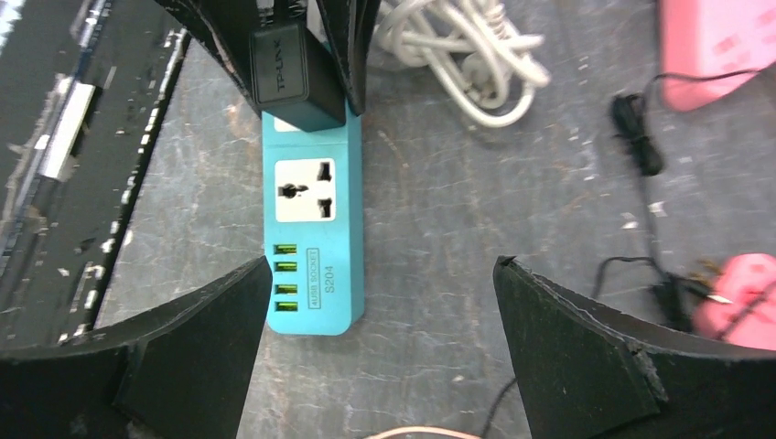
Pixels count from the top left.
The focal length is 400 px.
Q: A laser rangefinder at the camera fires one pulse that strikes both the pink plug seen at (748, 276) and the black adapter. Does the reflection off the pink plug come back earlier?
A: No.
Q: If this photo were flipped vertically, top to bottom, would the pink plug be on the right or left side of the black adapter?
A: Right.
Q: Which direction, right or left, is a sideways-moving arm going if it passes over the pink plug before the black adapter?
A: Left.
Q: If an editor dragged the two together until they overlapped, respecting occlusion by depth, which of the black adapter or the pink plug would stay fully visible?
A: The black adapter.
